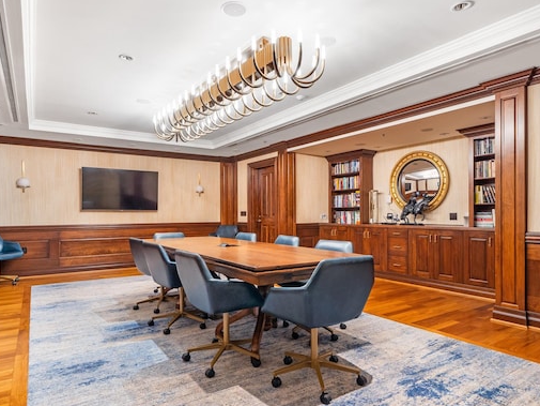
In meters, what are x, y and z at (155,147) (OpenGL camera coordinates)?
(-2.28, 1.10, -7.07)

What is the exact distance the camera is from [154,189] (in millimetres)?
7395

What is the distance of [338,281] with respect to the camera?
7.01 feet

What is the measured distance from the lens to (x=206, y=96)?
11.2 ft

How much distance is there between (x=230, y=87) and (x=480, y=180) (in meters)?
3.87

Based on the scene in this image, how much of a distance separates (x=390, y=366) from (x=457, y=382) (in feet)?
1.36

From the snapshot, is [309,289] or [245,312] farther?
[245,312]

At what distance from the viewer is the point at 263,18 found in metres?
2.78

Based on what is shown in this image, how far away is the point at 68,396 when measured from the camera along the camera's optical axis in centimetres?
210

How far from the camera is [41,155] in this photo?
6.26m

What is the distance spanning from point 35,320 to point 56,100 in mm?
2711

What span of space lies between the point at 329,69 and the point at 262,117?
2.04 meters

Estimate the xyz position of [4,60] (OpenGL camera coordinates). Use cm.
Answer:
(-228, 122, -303)

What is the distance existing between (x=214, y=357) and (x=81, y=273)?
15.9 feet

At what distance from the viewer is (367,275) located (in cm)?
228

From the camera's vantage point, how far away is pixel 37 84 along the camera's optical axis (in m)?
3.95

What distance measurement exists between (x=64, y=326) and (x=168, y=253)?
118 centimetres

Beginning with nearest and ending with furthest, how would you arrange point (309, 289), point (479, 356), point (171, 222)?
1. point (309, 289)
2. point (479, 356)
3. point (171, 222)

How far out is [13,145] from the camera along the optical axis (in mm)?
6026

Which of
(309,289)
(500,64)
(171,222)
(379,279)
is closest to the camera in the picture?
(309,289)

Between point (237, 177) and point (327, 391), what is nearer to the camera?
point (327, 391)

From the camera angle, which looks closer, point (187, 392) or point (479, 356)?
point (187, 392)

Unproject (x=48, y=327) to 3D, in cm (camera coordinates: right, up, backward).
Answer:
(-213, -119, -337)
